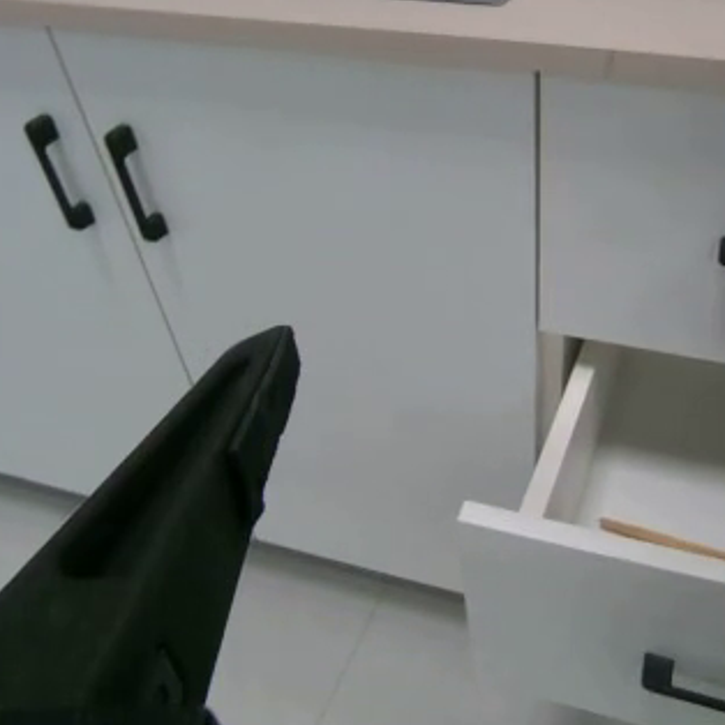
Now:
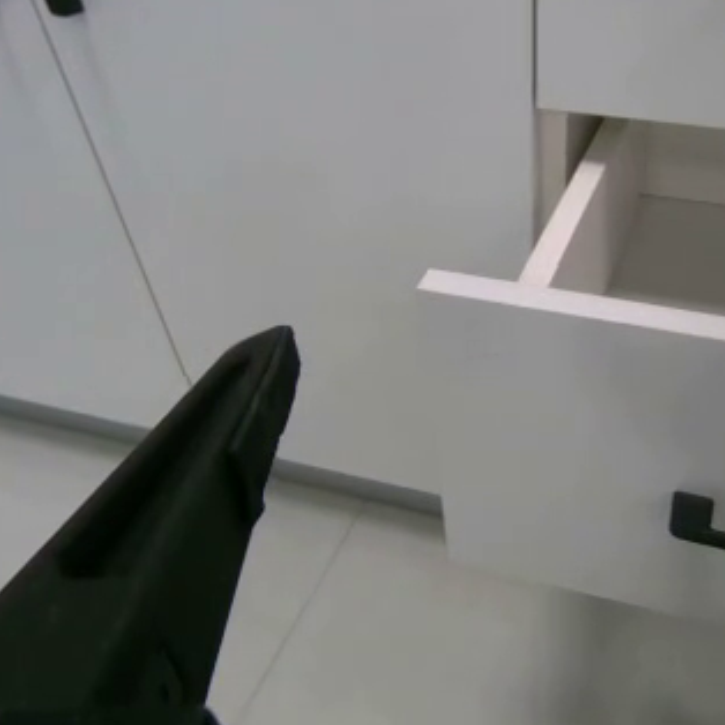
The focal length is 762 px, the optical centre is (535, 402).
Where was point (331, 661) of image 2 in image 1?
out of view
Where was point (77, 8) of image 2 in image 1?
[163, 232]
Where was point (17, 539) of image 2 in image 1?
hidden
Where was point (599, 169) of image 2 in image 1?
[590, 373]
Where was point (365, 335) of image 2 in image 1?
[393, 472]
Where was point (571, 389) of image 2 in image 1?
[567, 593]
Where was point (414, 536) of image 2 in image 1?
[430, 619]
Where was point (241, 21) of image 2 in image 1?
[300, 253]
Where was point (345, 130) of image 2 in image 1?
[382, 331]
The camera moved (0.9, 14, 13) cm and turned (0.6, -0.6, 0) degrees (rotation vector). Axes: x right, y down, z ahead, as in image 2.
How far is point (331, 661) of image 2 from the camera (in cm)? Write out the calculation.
Same point in image 1: out of view, so can't triangulate
Depth: about 76.5 cm
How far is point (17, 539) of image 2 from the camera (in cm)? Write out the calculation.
Same point in image 1: hidden, so can't triangulate
Depth: about 86.9 cm
